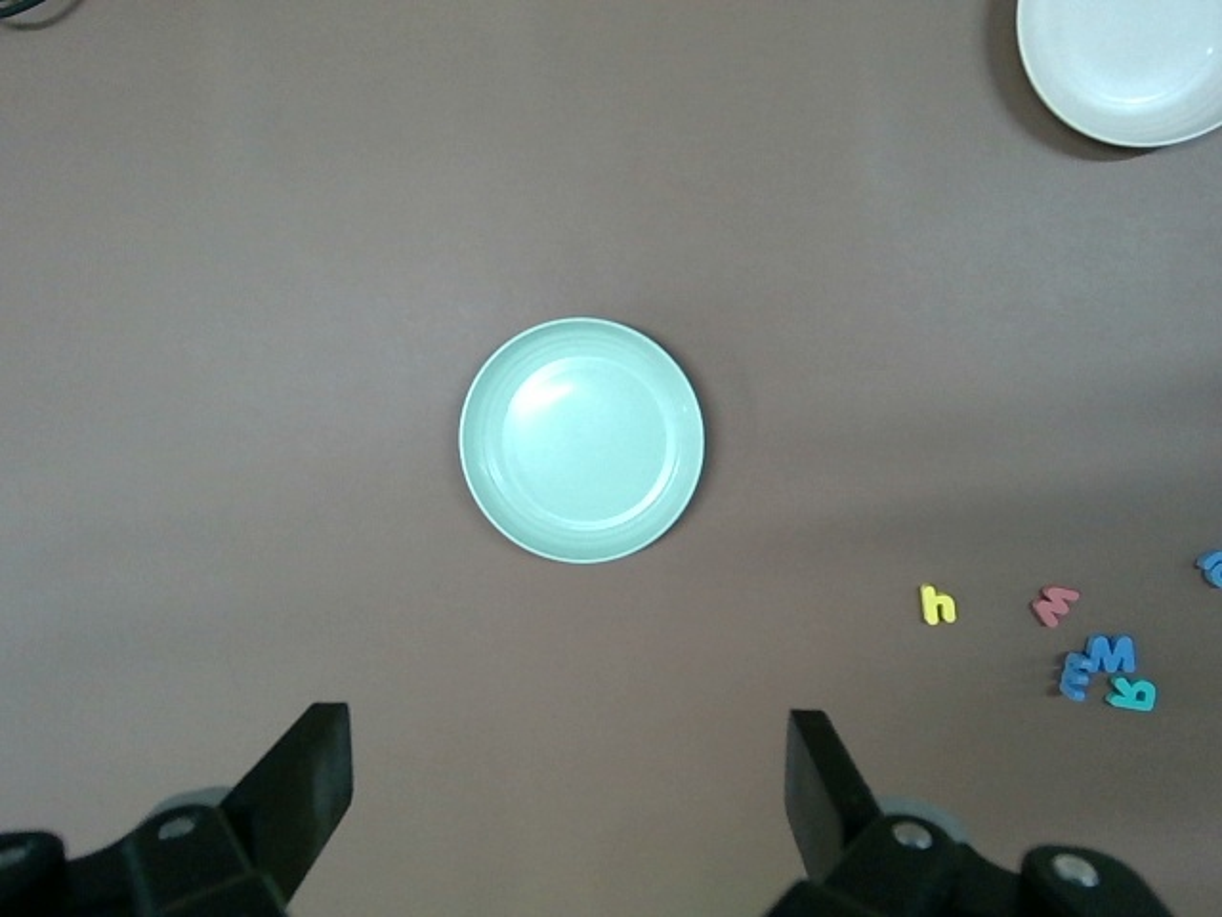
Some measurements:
| the plate at pixel x=583, y=428_width | 19.9 cm |
| depth at the plate at pixel x=583, y=428 | 62.0 cm |
